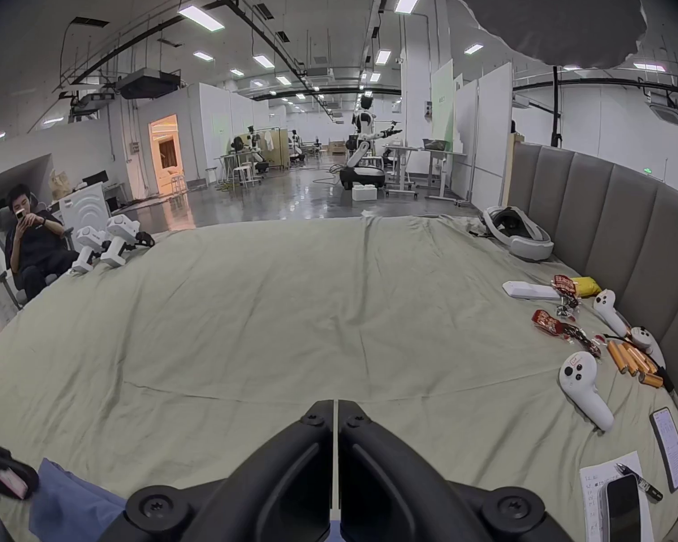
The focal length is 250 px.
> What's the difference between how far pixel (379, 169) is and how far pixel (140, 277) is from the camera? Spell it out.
one hundred thirty inches
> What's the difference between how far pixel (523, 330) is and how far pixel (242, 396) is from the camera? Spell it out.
four inches
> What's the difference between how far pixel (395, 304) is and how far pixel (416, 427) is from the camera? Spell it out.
eight inches
